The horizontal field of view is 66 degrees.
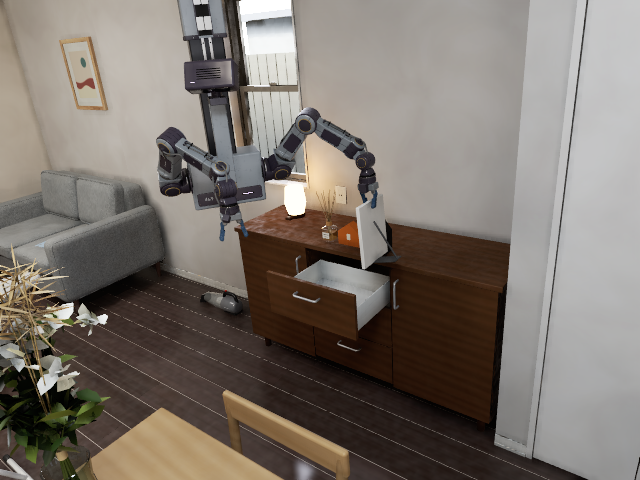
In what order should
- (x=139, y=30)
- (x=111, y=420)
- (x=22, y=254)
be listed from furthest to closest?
(x=22, y=254), (x=139, y=30), (x=111, y=420)

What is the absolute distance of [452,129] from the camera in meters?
2.187

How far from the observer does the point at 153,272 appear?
4.062 meters

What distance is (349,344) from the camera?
2466mm

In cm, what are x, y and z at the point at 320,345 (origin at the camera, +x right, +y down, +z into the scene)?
(0.3, 55.9, 260.1)

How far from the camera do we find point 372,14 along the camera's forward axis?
221.8 centimetres

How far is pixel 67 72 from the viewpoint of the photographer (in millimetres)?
3850

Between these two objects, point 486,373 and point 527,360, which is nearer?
point 527,360

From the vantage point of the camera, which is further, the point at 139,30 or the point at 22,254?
the point at 22,254

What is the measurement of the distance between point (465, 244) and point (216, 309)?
6.175 feet

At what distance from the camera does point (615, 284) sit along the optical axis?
1617 millimetres

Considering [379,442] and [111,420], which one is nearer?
[379,442]

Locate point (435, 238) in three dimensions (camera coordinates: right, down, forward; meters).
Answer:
(0.545, -0.007, 2.317)

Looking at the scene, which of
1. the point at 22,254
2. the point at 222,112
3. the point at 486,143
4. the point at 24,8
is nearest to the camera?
the point at 222,112

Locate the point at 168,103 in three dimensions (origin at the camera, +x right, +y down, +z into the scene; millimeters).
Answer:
(-1017, -916, 3293)

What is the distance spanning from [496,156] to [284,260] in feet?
3.714

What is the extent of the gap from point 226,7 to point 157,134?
1.107 m

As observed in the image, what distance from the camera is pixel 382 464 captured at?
209.5cm

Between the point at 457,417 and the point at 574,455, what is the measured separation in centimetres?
51.7

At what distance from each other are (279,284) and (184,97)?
165.7 cm

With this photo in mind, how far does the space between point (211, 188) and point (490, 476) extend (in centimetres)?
163.1

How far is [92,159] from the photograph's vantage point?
4.148m

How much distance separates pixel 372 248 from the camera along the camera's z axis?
6.599 ft
